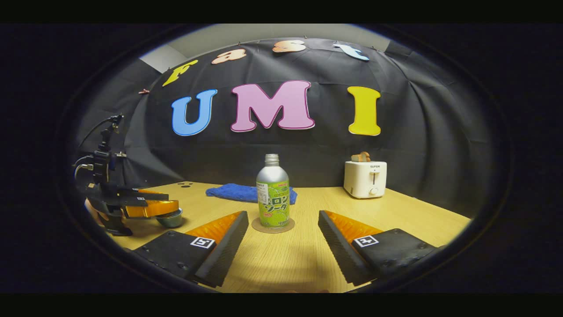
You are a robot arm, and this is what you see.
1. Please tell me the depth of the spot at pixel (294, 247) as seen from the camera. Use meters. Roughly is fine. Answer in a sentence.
The z-distance from the camera to the spot at pixel (294, 247) is 0.20 m.
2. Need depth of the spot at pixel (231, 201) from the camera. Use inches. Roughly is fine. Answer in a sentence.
The spot at pixel (231, 201) sits 18 in from the camera.
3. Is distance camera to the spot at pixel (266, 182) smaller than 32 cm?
Yes.
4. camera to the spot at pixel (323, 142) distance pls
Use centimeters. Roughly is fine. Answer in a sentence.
The distance from the camera to the spot at pixel (323, 142) is 57 cm.
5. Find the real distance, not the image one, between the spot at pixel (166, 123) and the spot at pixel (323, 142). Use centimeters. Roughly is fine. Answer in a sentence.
Between the spot at pixel (166, 123) and the spot at pixel (323, 142), the distance is 84 cm.
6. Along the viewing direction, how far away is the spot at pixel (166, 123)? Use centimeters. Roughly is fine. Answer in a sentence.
The distance between the lens and the spot at pixel (166, 123) is 56 cm.
